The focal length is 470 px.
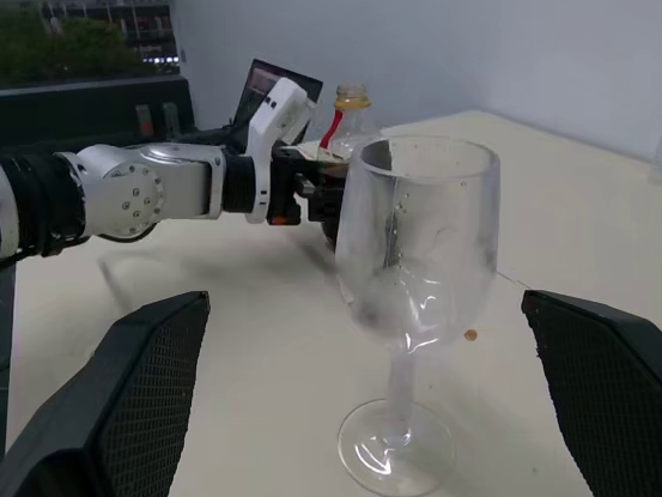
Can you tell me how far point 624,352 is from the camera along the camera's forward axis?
0.07m

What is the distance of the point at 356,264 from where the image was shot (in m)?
0.19

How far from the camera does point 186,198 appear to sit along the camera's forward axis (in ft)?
1.22

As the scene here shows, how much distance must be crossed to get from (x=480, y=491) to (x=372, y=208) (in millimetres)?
176

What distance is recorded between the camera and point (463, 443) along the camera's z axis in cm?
27.9

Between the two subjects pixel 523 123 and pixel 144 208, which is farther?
pixel 523 123

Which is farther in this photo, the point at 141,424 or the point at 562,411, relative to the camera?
the point at 562,411

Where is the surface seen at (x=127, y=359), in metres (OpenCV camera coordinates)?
(-0.029, 0.016, 0.066)

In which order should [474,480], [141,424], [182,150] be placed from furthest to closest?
[182,150] → [474,480] → [141,424]

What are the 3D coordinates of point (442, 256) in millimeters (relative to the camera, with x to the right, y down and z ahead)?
(41, 3, 177)

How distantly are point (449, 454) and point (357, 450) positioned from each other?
5.4 centimetres

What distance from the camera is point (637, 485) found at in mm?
68

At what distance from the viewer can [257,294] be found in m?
0.41

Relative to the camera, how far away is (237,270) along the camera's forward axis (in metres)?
0.44

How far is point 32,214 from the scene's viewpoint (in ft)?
0.96

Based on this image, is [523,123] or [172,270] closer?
[172,270]

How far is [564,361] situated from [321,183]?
33.8 centimetres

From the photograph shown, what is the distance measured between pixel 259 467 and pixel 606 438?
9.07 inches

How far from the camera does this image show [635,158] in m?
0.70

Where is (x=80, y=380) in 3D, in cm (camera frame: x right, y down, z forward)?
(-3.4, 1.8, 6.3)

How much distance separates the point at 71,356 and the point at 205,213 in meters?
0.15

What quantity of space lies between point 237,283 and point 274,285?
1.36 inches

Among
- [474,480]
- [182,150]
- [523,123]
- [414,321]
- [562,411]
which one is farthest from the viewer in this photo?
[523,123]
